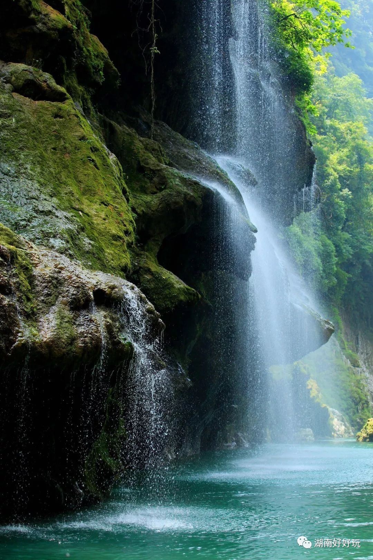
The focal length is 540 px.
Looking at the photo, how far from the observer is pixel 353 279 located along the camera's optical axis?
35.6m

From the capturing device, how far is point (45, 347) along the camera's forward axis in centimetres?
485

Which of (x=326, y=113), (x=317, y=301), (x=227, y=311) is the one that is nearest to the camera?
(x=227, y=311)

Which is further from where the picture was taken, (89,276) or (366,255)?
(366,255)

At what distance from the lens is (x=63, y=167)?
7.84 m

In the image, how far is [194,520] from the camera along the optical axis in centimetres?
643

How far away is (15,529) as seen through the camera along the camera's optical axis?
5727 millimetres

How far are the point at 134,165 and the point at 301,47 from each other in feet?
39.2

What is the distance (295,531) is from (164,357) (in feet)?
20.0

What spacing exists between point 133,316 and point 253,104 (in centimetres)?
1439

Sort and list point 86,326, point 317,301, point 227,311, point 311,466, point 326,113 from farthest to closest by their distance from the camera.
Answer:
point 326,113 → point 317,301 → point 227,311 → point 311,466 → point 86,326

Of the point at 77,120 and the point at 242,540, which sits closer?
the point at 242,540

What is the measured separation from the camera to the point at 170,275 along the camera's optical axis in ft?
32.6

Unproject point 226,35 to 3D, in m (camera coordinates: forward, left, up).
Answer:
(16.09, -1.21, 7.34)

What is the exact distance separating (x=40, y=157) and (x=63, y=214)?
1.04 metres

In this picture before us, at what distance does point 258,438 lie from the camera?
2359 centimetres

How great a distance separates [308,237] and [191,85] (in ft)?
54.3

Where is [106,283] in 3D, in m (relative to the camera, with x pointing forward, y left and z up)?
(5.86, 0.87, -0.04)

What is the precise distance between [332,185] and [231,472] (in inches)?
962

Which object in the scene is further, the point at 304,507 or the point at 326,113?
the point at 326,113

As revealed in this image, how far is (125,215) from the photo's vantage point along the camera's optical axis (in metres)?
8.60

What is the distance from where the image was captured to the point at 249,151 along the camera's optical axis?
19281 millimetres

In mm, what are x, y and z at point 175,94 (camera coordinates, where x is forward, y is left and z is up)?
(15062, 296, 5215)
